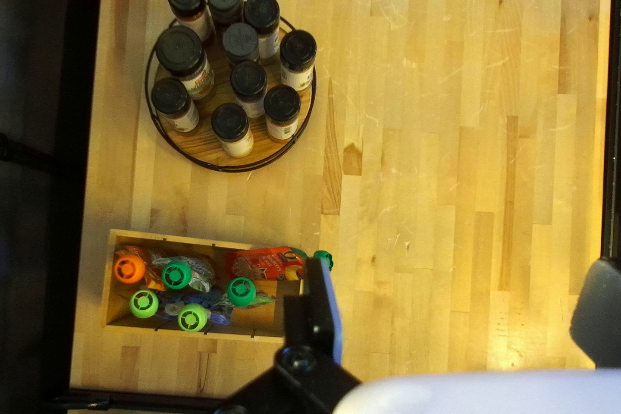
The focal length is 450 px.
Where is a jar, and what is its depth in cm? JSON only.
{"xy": [179, 51], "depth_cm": 52.9}
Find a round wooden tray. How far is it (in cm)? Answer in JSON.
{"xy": [196, 146], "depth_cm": 65.0}
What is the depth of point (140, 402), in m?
0.653
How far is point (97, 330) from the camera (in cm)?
67.4
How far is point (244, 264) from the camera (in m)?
0.604
